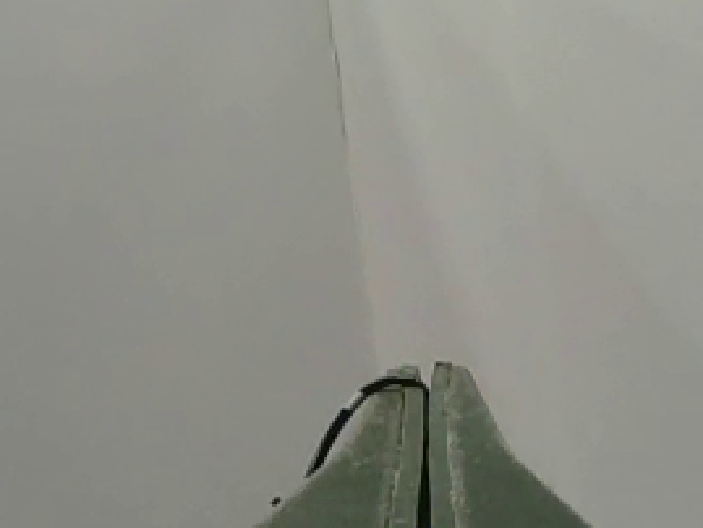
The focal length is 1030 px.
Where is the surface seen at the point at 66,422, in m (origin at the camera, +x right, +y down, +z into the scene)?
(-0.192, 0.107, 0.713)

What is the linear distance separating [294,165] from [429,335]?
165mm

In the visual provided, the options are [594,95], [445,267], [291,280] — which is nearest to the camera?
[594,95]

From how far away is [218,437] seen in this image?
0.754 metres

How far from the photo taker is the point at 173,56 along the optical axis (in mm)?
720

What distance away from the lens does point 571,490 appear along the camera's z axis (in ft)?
1.848

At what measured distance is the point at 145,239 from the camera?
0.723 meters

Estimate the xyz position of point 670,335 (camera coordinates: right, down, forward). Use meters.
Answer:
(0.144, 0.033, 0.454)

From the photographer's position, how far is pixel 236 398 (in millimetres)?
757

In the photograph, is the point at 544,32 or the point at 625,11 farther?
the point at 544,32

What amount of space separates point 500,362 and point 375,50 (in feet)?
0.759

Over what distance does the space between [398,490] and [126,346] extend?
649 mm

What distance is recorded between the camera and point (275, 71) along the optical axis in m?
0.748

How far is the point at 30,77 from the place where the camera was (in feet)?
2.254

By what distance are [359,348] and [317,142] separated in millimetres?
160

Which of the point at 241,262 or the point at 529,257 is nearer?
the point at 529,257

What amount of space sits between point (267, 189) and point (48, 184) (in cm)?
15.0

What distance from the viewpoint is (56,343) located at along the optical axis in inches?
27.81

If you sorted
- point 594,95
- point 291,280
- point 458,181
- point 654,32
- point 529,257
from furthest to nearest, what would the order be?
point 291,280, point 458,181, point 529,257, point 594,95, point 654,32

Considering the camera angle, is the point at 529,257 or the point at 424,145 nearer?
the point at 529,257

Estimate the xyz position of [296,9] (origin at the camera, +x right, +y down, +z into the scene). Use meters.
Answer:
(-0.039, -0.185, 0.749)

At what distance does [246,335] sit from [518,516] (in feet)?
2.212

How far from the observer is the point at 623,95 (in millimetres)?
449
